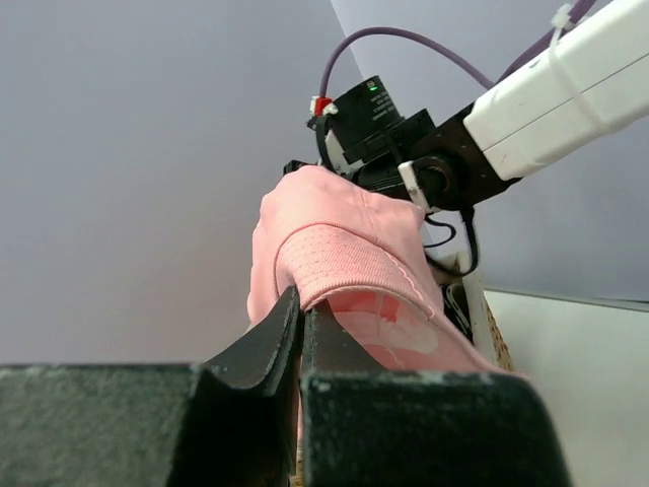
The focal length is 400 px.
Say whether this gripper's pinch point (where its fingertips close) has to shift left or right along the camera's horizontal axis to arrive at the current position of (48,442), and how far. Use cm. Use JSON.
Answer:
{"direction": "left", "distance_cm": 1.6}

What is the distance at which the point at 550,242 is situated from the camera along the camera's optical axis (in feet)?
2.167

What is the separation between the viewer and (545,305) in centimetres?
63.2

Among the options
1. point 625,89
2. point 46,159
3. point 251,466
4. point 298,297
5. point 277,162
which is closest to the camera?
point 251,466

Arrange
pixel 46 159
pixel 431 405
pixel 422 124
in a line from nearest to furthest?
pixel 431 405 → pixel 422 124 → pixel 46 159

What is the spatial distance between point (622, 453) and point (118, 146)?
70.0 cm

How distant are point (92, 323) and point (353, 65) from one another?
0.623m

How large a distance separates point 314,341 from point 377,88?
0.861ft

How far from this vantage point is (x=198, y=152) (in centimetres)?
61.2

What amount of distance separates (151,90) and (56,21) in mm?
134

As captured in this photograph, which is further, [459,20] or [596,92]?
[459,20]

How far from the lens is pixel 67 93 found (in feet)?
1.717

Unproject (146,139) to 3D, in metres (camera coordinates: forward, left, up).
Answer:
(0.574, 0.255, 0.157)

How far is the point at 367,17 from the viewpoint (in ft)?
2.252

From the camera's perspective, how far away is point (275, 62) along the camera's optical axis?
673 millimetres

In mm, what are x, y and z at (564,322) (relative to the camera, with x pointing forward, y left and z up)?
(582, -357, -109)

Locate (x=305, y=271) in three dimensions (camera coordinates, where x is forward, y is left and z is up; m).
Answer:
(0.138, 0.006, -0.008)

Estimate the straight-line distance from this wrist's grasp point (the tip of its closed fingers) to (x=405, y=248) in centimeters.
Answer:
5.6

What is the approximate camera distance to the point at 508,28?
53.0cm

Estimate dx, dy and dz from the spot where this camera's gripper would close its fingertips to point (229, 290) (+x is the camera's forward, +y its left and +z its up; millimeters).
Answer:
(495, 144, -51)

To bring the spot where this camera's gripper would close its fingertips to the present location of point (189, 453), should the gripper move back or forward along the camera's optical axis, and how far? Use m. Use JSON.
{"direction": "back", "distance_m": 0.116}

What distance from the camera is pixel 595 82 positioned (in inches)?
7.38

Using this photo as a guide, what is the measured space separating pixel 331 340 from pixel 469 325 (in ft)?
1.091

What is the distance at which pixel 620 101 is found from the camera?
0.610ft

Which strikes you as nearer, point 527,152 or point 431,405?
point 431,405

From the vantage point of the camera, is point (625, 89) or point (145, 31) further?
point (145, 31)

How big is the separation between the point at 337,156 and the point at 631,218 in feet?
1.511
